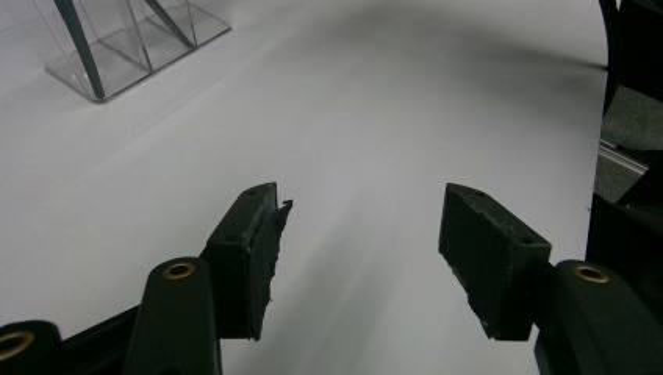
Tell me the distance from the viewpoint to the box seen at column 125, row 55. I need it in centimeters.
21.6cm

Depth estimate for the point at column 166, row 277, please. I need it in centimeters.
6.5cm

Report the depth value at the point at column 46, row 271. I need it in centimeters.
15.9cm

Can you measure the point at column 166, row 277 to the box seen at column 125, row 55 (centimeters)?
20.8cm

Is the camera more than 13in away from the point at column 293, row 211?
no

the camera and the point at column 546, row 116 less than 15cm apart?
no

